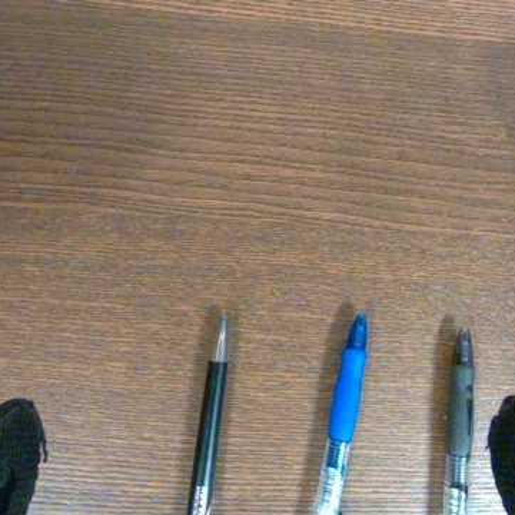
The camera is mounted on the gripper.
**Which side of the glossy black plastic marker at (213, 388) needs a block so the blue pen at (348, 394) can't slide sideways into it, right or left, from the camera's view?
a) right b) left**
a

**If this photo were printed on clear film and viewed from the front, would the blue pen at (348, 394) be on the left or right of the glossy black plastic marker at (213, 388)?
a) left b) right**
b

